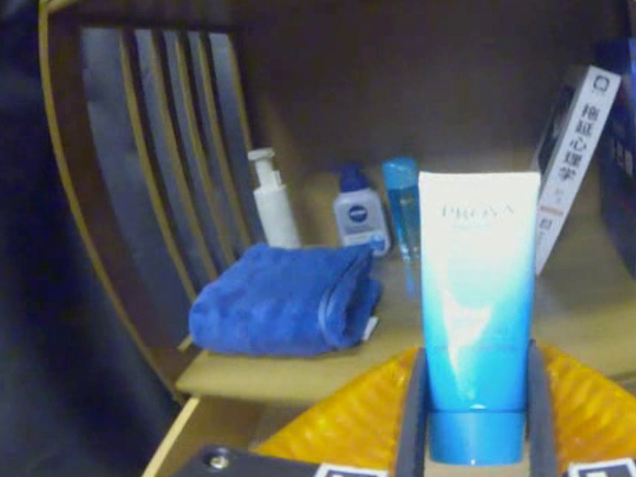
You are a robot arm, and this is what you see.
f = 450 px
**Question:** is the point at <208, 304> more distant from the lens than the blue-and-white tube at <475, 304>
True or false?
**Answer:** True.

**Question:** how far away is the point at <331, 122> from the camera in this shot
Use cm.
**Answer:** 60.1 centimeters or so.

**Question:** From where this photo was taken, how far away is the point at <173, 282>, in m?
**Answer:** 0.802 meters.

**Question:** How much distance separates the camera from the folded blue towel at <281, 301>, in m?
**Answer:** That's 0.413 meters.

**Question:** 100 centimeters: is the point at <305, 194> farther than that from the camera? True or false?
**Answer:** False.

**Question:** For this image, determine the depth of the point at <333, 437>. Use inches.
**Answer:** Close to 3.7 inches.

